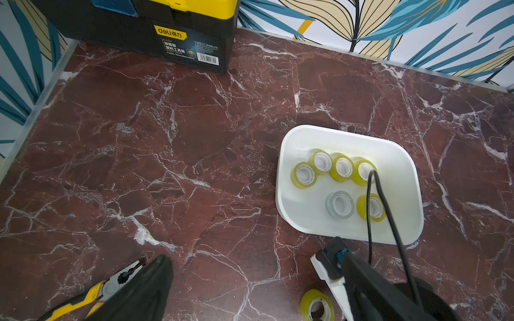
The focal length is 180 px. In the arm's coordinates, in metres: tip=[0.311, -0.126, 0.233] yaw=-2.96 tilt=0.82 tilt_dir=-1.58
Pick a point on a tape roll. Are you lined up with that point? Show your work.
Tape roll: pixel (313, 297)
Spot straight below the gripper: (231, 237)
Offset right in the image ≈ 0.128 m
Offset up in the image ≈ -0.082 m
Image right, in the arm's axes = (cos(yaw), sin(yaw)) = (cos(-2.96), sin(-2.96)) = (-0.984, -0.181)
Image up, in the arm's axes = (-sin(yaw), cos(yaw)) = (0.181, -0.984)
Move = offset right × image right + offset up × image up = 0.128 × (-0.984, -0.181) + (-0.082) × (0.181, -0.984) = (-0.141, 0.058) m
Target = tip + move = (0.311, -0.126) + (-0.141, 0.058) = (0.170, -0.068) m
Distance to move = √((-0.141)² + 0.058²) = 0.152 m
Lined up (within 0.02 m)? 0.152 ≥ 0.02, so no
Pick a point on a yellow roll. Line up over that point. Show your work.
Yellow roll: pixel (304, 177)
Spot straight below the gripper: (231, 237)
Offset right in the image ≈ 0.132 m
Offset up in the image ≈ 0.097 m
Image right, in the arm's axes = (cos(yaw), sin(yaw)) = (cos(-2.96), sin(-2.96)) = (-0.984, -0.181)
Image up, in the arm's axes = (-sin(yaw), cos(yaw)) = (0.181, -0.984)
Move = offset right × image right + offset up × image up = 0.132 × (-0.984, -0.181) + 0.097 × (0.181, -0.984) = (-0.112, -0.119) m
Target = tip + move = (0.311, -0.126) + (-0.112, -0.119) = (0.199, -0.245) m
Distance to move = √((-0.112)² + (-0.119)²) = 0.163 m
Lined up before the move (within 0.02 m)? 0.163 ≥ 0.02, so no
